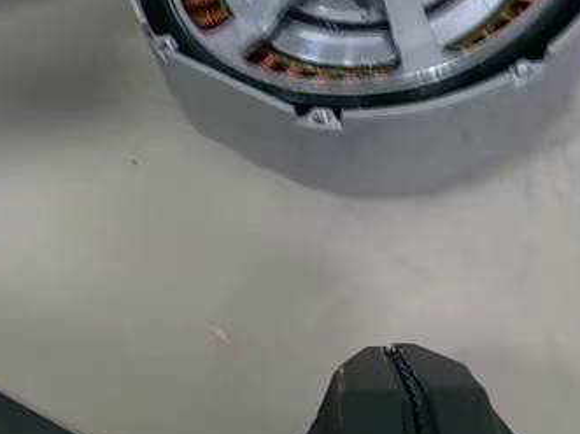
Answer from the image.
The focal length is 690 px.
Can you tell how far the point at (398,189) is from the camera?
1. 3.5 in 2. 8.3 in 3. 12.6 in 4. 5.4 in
4
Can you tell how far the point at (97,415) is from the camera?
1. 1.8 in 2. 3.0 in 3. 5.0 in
3
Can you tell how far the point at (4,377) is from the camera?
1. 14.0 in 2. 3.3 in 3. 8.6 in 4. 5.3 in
4
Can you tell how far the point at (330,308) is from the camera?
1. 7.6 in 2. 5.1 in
2
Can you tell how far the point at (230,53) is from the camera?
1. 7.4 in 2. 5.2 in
2
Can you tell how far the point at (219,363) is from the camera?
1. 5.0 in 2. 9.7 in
1
